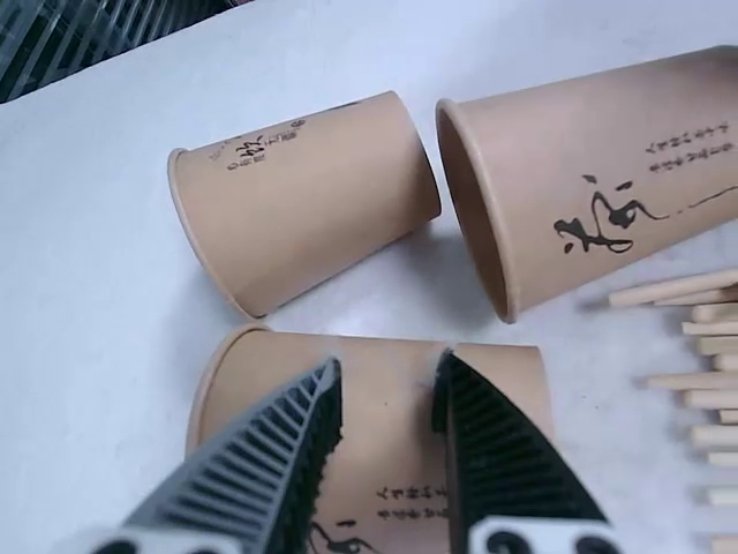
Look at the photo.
Which is nearer in depth, the point at [594, 195] or the sticks at [680, 287]? Answer in a sentence.
The closer one is the point at [594, 195].

Which is nearer in depth, the point at [162, 391] or the point at [507, 529]? Answer in a sentence.
The closer one is the point at [507, 529].

Which is nearer in depth, the point at [14, 106] or the point at [715, 534]? Answer in a sentence.
The closer one is the point at [715, 534].

Which is nearer in depth, the point at [177, 106] or the point at [601, 68]? Answer in a sentence.
The closer one is the point at [601, 68].

